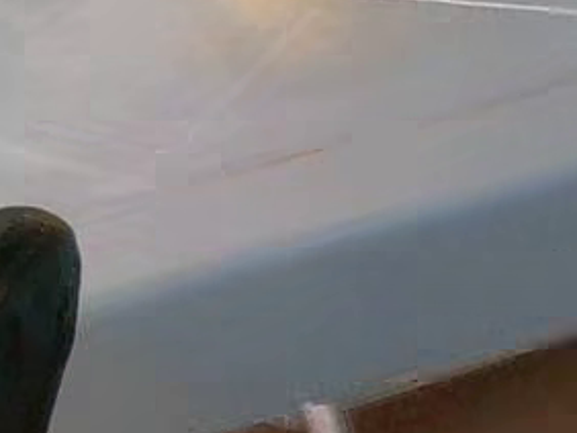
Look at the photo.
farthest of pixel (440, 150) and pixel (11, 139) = pixel (11, 139)
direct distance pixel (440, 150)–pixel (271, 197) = 1.4 in
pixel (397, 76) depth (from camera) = 7.6 in
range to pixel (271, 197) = 6.6 in
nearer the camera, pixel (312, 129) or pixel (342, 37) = pixel (312, 129)
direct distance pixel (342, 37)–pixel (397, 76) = 1.3 in
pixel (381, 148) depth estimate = 6.8 in
